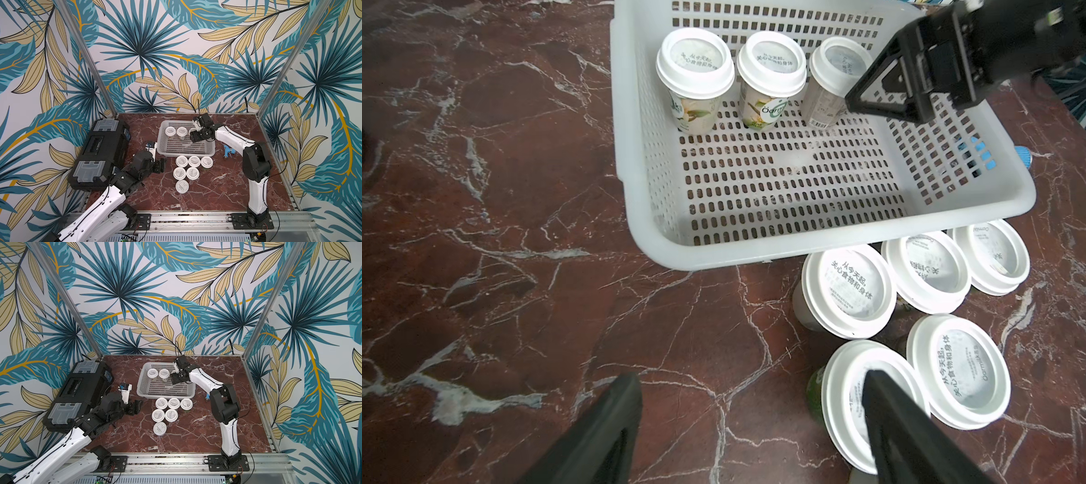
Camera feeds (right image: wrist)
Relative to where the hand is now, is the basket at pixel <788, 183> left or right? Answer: Right.
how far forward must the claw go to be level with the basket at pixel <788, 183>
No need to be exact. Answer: 26 centimetres.
